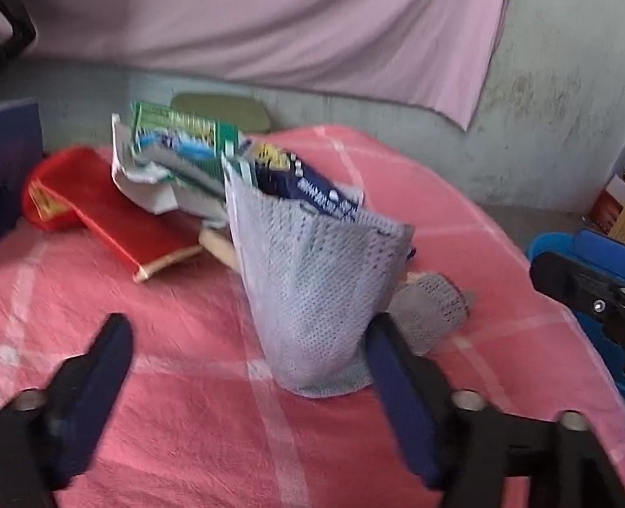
- What's the front-to-back distance from the surface at (126, 293) to the surface at (331, 14), relative to the camera?
- 69.8 centimeters
- Of the surface at (481, 367) and the surface at (469, 419), which has the smaller depth?
- the surface at (469, 419)
- Which one is less deep in the scene, the surface at (533, 456) or the surface at (47, 33)?
- the surface at (533, 456)
- Report the point-to-point distance between the surface at (331, 14) and the surface at (533, 456).
- 100.8 centimeters
- how far between the surface at (126, 293) and the surface at (469, 419)
- 14.4 centimeters
